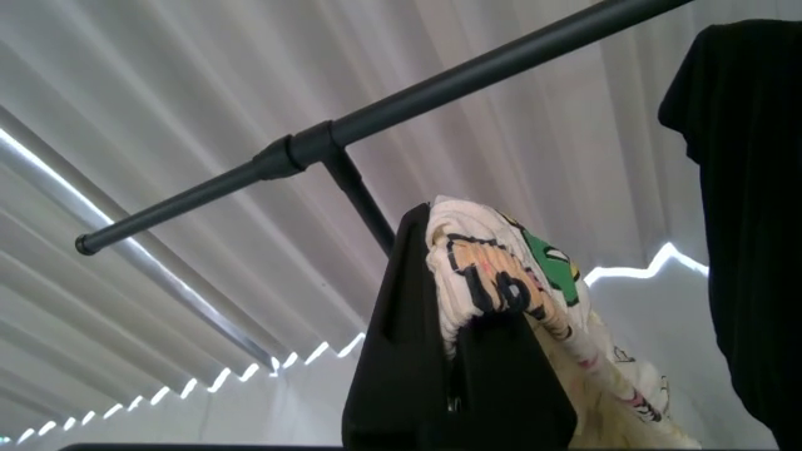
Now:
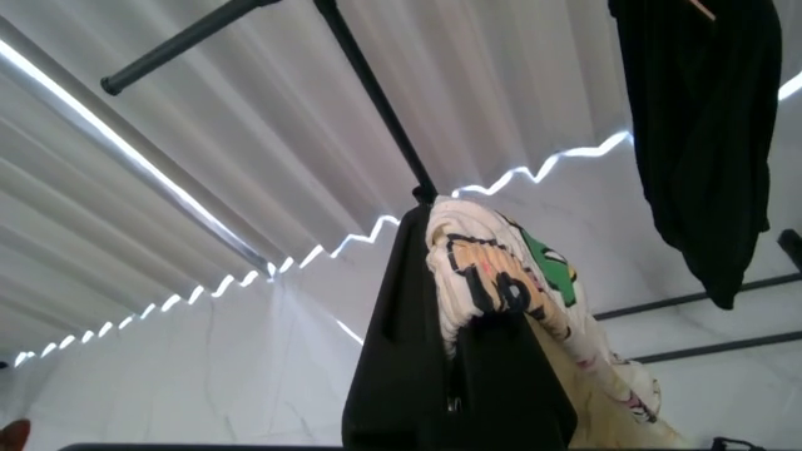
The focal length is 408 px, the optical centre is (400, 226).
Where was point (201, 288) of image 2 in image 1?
[195, 382]
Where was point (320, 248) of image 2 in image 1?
[326, 345]
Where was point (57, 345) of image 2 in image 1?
[35, 431]
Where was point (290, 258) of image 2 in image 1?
[294, 354]
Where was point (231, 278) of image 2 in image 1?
[228, 372]
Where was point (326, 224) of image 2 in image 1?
[334, 322]
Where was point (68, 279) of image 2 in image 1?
[53, 368]
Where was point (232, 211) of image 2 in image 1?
[235, 305]
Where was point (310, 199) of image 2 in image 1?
[319, 297]
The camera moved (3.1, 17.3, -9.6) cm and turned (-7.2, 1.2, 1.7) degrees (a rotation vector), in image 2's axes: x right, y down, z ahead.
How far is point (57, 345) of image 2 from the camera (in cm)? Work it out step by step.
In image 1: (35, 431)
Lens distortion: small
Without the rotation = (35, 431) rotated by (7.2, -1.2, -1.7) degrees = (45, 384)
Shift in y = 384 - 345 = 39 px
Pixels from centre = 384 - 226 = 158 px
Depth = (focal length * move down - pixels from centre * move ahead) / shift = (408 * 17.3 - 158 * (-9.6)) / 39 = (7058.4 - (-1516.8)) / 39 = 8575.2 / 39 = 219.9 cm
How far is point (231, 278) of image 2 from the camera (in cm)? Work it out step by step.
In image 1: (228, 372)
Lens distortion: small
Without the rotation = (228, 372) rotated by (7.2, -1.2, -1.7) degrees = (228, 322)
Shift in y = 322 - 278 = 44 px
Pixels from centre = 322 - 226 = 96 px
Depth = (focal length * move down - pixels from centre * move ahead) / shift = (408 * 17.3 - 96 * (-9.6)) / 44 = (7058.4 - (-921.6)) / 44 = 7980 / 44 = 181.4 cm
